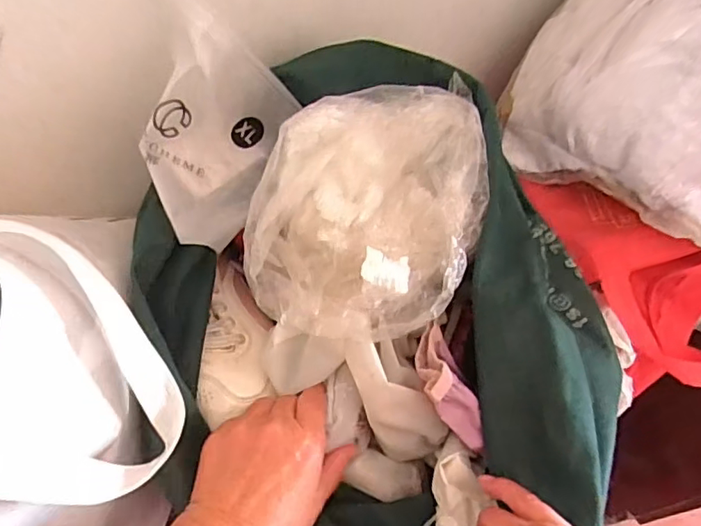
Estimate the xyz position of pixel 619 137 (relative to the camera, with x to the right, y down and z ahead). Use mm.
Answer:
(243, -113, 495)

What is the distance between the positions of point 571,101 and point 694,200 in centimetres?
14.1

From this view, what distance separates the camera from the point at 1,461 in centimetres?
27.0

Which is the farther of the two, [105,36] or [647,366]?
[647,366]

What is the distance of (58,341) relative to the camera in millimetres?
302

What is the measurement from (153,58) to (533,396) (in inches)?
15.66

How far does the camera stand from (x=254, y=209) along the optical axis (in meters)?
0.34

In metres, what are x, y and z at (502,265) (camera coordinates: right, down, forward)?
(0.099, 0.002, 0.359)

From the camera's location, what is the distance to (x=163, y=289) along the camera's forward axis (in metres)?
0.40

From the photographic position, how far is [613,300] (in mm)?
543

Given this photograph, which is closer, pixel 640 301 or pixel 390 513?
pixel 390 513

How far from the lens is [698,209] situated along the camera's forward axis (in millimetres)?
483

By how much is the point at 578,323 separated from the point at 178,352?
0.30 metres

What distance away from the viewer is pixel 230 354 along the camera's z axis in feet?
1.38

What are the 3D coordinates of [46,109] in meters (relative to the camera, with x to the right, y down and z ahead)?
(-0.258, -0.130, 0.465)

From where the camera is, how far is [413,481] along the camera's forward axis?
414 millimetres

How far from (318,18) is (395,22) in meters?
0.08

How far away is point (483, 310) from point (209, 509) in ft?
0.67

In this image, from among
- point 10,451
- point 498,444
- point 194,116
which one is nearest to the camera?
point 10,451

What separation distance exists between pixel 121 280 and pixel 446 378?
8.98 inches

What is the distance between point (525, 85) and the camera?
58.6 cm

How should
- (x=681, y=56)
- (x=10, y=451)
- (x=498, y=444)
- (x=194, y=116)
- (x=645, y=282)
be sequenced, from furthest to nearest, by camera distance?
(x=645, y=282), (x=681, y=56), (x=194, y=116), (x=498, y=444), (x=10, y=451)

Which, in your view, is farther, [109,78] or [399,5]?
[399,5]
